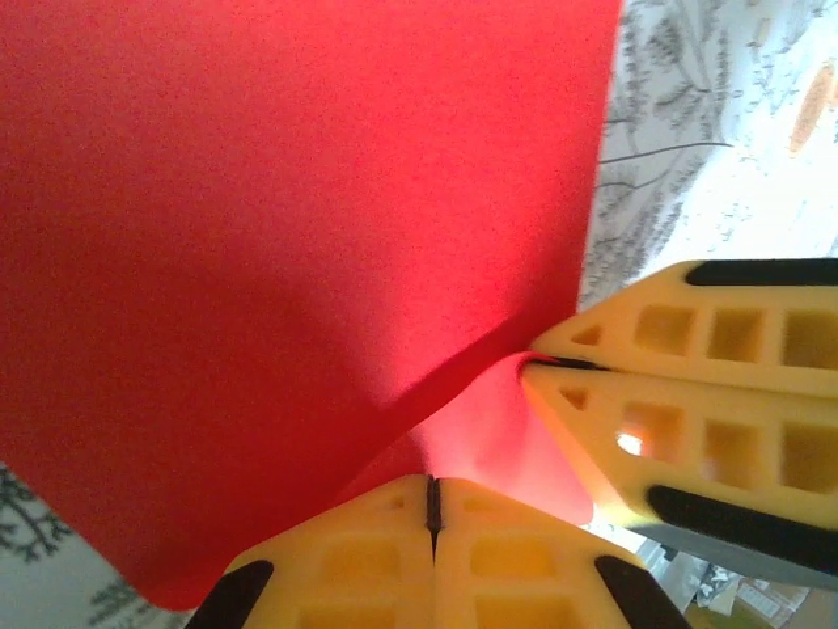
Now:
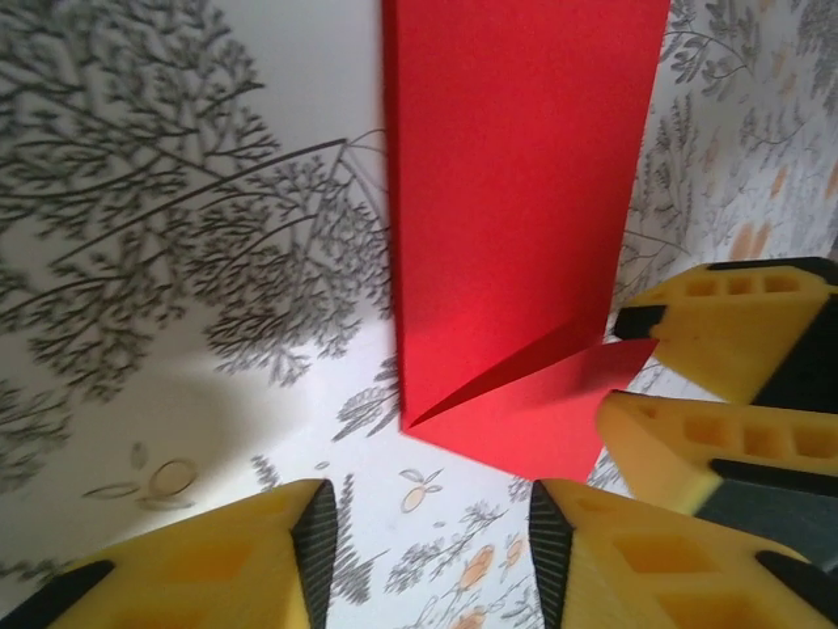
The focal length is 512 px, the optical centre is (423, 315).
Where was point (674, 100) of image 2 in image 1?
out of view
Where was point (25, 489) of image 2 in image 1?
out of view
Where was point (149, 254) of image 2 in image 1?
out of view
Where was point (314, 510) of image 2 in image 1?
on the gripper
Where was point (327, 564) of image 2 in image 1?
on the gripper
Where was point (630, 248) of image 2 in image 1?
[615, 184]
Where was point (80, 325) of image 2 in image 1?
out of view
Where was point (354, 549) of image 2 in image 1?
out of view
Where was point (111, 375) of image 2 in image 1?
out of view
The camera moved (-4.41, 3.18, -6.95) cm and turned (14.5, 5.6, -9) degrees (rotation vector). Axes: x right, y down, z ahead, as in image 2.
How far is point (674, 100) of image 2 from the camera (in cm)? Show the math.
Match in image 1: out of view, so can't triangulate
Estimated depth ≈ 17.7 cm
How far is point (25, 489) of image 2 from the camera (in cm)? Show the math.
Match in image 1: out of view, so can't triangulate
Estimated depth ≈ 7.5 cm
